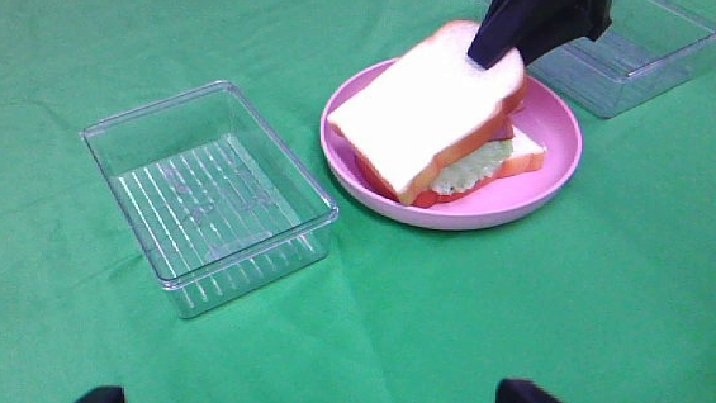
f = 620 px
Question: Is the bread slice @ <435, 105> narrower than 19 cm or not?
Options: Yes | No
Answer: Yes

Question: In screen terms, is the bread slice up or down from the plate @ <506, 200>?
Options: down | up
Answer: up

